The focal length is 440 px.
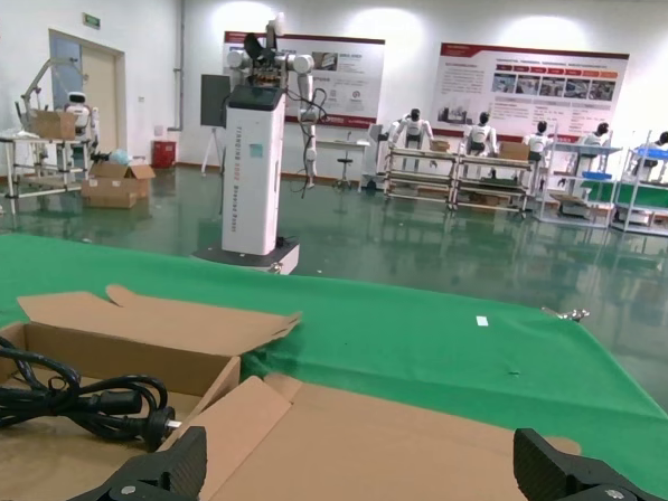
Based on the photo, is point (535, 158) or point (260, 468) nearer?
point (260, 468)

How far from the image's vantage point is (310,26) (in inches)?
249.40

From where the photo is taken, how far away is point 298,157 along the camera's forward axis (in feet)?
21.135

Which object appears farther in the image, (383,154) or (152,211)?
(383,154)

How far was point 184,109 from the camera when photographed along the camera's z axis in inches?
275.13

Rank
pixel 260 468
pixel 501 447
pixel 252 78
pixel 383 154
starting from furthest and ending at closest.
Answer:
pixel 383 154 > pixel 252 78 > pixel 501 447 > pixel 260 468

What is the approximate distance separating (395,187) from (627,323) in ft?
12.832

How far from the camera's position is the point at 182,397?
17.67 inches

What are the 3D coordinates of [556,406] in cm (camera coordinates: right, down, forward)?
(25.2, 17.7, 49.4)

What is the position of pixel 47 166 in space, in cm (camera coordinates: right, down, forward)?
(-326.5, -96.4, 491.0)

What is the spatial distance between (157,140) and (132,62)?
113.6 centimetres

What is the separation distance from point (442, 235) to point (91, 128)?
13.645 ft

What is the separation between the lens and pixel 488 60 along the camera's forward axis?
6.174 meters

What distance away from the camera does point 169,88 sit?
6.795 meters

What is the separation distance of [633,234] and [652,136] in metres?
1.637

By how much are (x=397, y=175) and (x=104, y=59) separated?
4.231 meters

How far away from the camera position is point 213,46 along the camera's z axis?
661.8 centimetres

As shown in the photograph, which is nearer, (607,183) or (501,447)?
(501,447)

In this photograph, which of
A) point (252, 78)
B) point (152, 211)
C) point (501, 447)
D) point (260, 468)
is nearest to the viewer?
point (260, 468)

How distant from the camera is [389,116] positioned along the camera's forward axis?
6549 millimetres

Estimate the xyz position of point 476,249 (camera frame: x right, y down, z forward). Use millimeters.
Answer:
(1367, -5, 4240)

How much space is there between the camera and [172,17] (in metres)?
6.601

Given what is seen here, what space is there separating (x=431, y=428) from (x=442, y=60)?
6.687 metres
